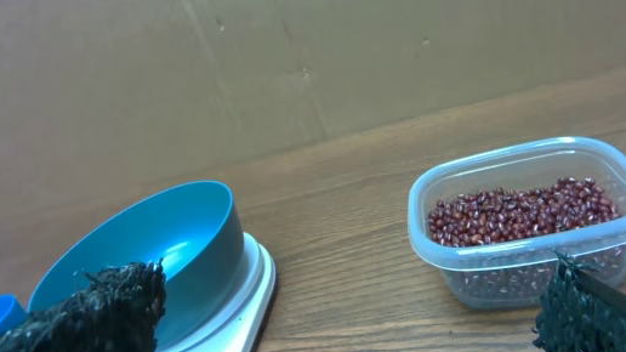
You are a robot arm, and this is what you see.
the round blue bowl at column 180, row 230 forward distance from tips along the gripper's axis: 257 mm
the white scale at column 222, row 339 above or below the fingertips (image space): below
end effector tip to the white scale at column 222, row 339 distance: 273 mm
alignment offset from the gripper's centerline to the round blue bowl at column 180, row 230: left: 186 mm and down: 183 mm
